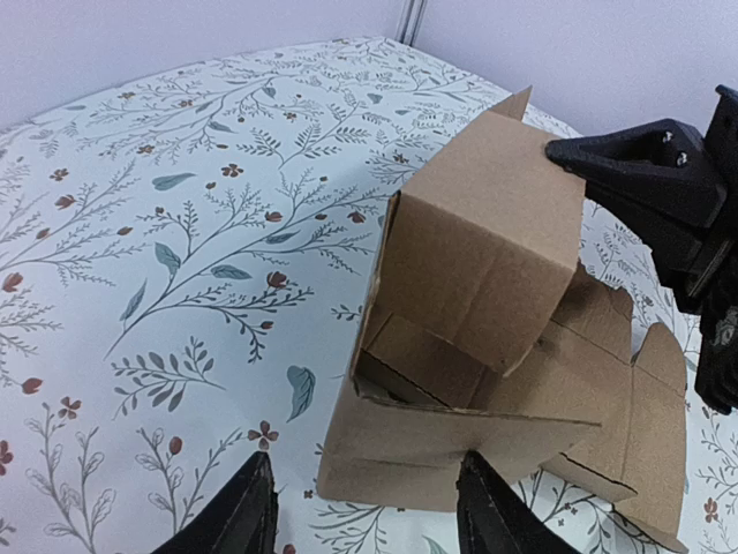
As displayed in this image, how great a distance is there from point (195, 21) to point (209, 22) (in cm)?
2.0

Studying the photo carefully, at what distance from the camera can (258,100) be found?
360mm

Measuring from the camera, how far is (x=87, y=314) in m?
0.170

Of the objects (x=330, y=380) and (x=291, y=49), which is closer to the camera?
(x=330, y=380)

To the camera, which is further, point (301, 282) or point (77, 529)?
point (301, 282)

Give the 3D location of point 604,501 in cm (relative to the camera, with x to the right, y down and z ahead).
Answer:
(12.6, 12.1, 15.6)

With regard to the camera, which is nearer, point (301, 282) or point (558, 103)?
point (301, 282)

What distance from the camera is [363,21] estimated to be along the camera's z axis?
58.8 centimetres

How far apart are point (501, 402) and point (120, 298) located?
0.206 metres

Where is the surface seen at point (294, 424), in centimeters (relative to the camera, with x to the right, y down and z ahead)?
(-3.1, 6.7, 16.1)

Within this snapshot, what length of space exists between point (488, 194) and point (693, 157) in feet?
0.329

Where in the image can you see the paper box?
(473, 289)

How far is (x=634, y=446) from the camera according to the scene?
0.174m

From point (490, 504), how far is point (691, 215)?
0.453 ft

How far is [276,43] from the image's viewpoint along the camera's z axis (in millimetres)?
488

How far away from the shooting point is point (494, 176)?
13.2 centimetres

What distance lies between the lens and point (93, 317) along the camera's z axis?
0.170 m

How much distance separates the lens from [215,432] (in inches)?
5.92
